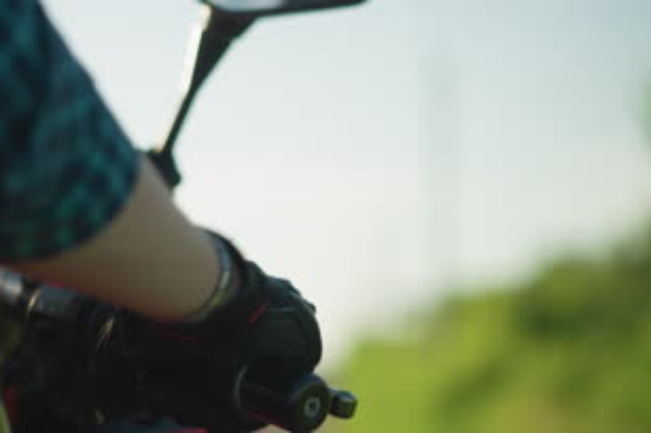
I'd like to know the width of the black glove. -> 4.9 inches
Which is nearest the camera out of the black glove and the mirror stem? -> The black glove
